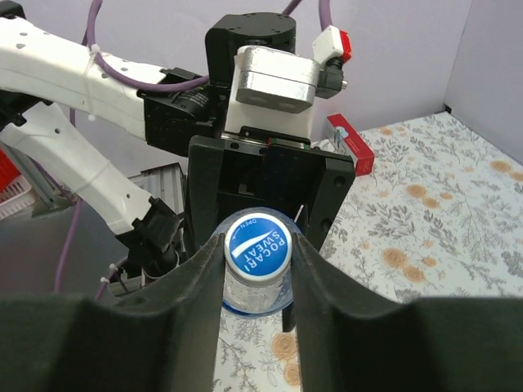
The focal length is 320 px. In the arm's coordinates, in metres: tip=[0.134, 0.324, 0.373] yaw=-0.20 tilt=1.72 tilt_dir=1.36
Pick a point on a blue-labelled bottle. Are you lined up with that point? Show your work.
Blue-labelled bottle: at (258, 240)
Where the gripper would land if lowered vertically: (258, 240)
Gap right in the image ≈ 0.001 m
Gap up in the image ≈ -0.012 m
Image right, in the arm's axes = (cos(yaw), sin(yaw)) = (cos(-0.20), sin(-0.20)) = (0.980, -0.199)
Image up, in the arm's axes = (-sin(yaw), cos(yaw)) = (0.199, 0.980)
Move = gap right · image right + gap up · image up = 0.001 · (0.980, -0.199) + (-0.012) · (0.199, 0.980) = (-0.001, -0.012) m
New position = tip + move = (0.134, 0.324) + (-0.001, -0.012) = (0.133, 0.312) m
Length of the move = √((-0.001)² + (-0.012)²) = 0.012 m
Lined up (within 0.02 m)? 0.012 < 0.02, so yes
